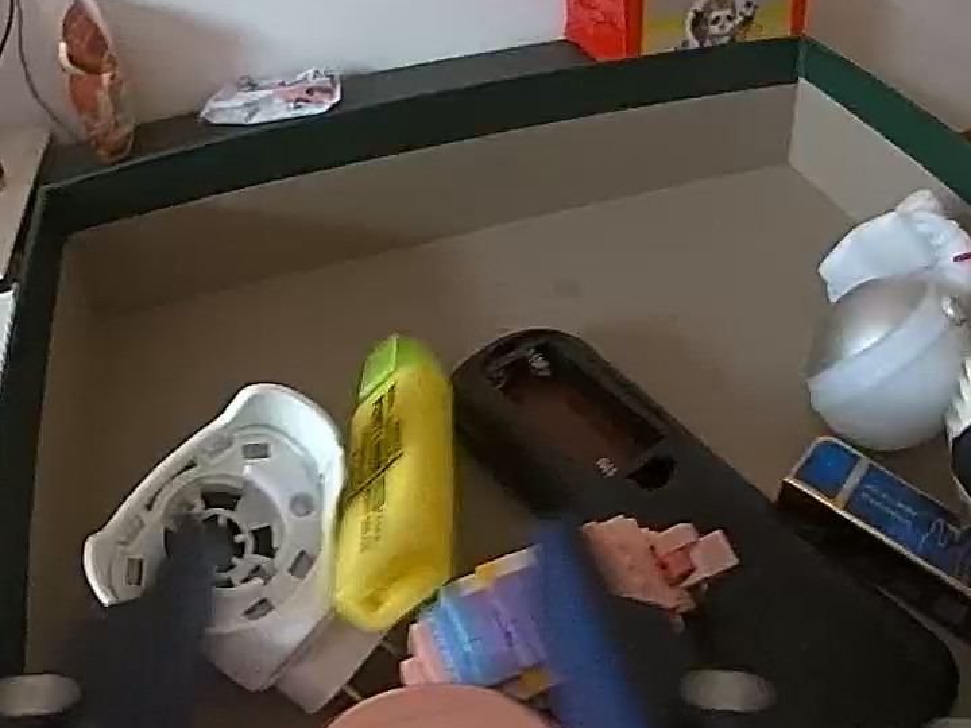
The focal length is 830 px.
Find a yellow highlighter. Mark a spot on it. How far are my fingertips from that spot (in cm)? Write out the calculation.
Where the fingertips would meet: at (367, 537), depth ≈ 13.1 cm
Yellow highlighter: at (399, 494), depth ≈ 15.1 cm
Forward = object depth − fingertip depth = 15.1 − 13.1 = 2.0 cm
Right of the fingertips ≈ 0.6 cm
Down from the fingertips ≈ -0.3 cm
Total distance = √(forward² + right² + down²) = √(2.0² + 0.6² + (-0.3)²) = 2.1 cm
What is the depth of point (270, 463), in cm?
15.8
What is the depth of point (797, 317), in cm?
23.1
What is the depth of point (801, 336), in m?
0.225
